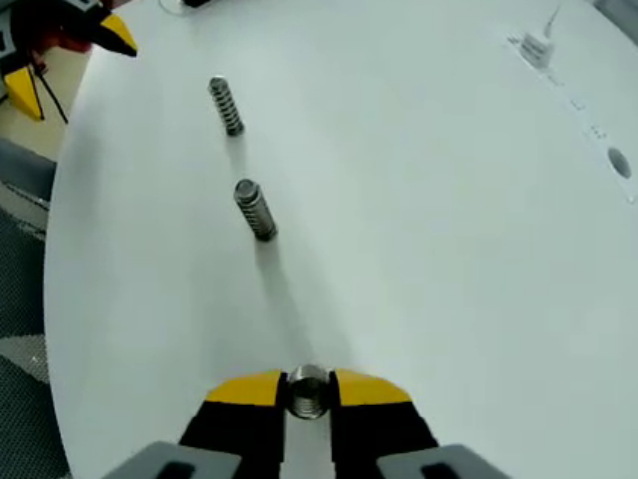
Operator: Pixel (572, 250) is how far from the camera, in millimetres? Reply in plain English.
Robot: The scene depth at pixel (572, 250) is 199 millimeters.
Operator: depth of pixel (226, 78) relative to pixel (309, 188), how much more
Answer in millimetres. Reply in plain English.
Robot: The depth of pixel (226, 78) minus the depth of pixel (309, 188) comes out to 60 millimeters.
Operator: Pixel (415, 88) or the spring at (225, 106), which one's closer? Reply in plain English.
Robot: Of the spring at (225, 106) and pixel (415, 88), nearest the camera position is the spring at (225, 106).
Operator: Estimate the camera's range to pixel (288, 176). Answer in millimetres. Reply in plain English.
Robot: The range from the camera to pixel (288, 176) is 235 millimeters.
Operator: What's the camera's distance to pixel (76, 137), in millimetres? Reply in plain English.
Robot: Looking through the camera, pixel (76, 137) is about 278 millimeters away.
